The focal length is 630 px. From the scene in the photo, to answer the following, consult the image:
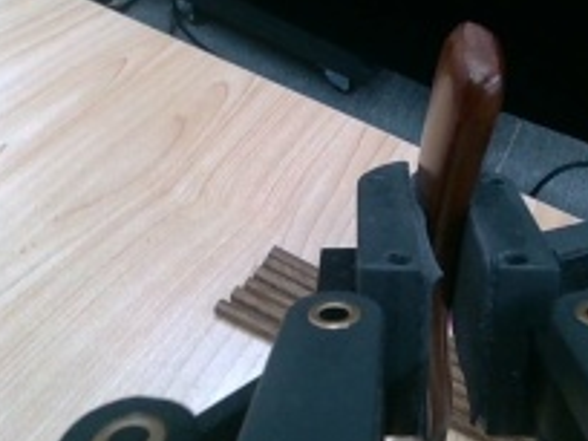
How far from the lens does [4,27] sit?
0.41m

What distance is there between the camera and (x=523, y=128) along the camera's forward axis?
4.518 ft

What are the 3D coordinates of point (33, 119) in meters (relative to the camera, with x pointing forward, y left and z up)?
(0.365, 0.145, 0.057)

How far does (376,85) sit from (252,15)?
1.030 feet

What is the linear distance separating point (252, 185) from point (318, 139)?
0.187ft

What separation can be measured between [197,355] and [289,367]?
0.23 meters

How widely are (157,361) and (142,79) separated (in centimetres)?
19.3

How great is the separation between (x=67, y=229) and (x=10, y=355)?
6.8cm

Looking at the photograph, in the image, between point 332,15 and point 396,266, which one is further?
point 332,15

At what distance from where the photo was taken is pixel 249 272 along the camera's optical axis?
0.31 metres

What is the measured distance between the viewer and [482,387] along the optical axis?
0.08 metres

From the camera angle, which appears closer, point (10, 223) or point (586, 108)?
point (10, 223)

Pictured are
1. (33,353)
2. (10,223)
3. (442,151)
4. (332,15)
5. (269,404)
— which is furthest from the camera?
(332,15)

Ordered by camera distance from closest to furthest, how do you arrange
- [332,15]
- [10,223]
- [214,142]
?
[10,223]
[214,142]
[332,15]

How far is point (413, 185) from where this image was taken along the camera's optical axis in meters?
0.10

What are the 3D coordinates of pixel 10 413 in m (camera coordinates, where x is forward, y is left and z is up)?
(0.260, 0.109, -0.074)

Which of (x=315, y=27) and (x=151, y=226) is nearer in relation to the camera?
(x=151, y=226)

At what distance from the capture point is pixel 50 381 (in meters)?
0.27

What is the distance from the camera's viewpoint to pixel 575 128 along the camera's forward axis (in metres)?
1.11

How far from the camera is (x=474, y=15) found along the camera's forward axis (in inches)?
42.33

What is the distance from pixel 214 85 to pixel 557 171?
1.08 meters

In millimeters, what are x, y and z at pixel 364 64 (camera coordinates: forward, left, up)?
(1283, -149, 326)

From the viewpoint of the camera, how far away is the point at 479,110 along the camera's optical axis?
0.08m
